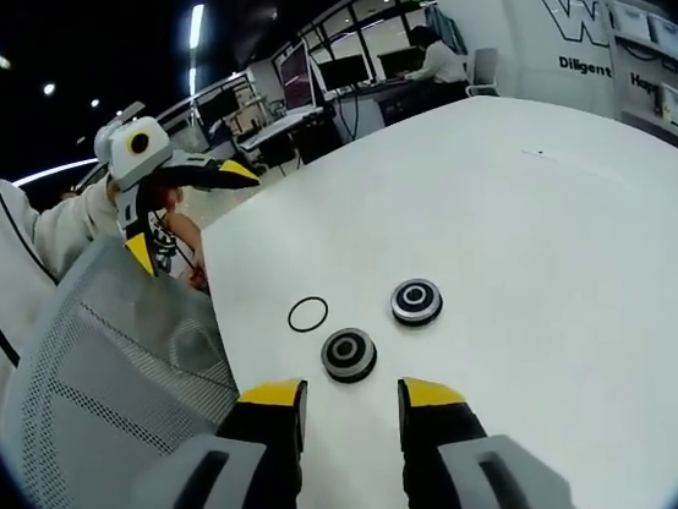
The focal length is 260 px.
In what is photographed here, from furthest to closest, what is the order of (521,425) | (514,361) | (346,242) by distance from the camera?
(346,242)
(514,361)
(521,425)

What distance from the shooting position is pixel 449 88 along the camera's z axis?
5.551 ft

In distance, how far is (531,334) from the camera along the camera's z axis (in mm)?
154

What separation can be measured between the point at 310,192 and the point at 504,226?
1.174 ft

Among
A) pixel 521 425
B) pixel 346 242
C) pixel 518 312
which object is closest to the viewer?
pixel 521 425

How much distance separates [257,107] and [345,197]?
4506 mm

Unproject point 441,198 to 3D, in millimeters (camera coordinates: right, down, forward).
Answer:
(141, -78, 335)

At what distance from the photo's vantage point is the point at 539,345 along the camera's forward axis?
0.144 meters

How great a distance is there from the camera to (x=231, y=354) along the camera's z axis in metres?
0.245

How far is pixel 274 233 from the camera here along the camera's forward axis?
415mm

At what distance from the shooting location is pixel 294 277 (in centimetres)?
30.9

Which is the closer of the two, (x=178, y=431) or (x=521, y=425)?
(x=521, y=425)

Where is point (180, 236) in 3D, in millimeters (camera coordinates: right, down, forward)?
(-509, -59, 723)

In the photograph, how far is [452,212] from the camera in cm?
30.4

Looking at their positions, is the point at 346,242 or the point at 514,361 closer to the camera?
the point at 514,361

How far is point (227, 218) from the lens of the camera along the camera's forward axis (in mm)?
563

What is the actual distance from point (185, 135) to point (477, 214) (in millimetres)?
5980

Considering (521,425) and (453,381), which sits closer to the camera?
(521,425)

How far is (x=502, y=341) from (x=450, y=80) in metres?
2.227

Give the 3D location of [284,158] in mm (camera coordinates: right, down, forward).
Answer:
(-786, -1387, 3511)

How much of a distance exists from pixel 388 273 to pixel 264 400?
198 mm

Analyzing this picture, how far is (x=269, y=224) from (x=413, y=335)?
13.03 inches

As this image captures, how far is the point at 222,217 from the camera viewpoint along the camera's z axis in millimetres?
583
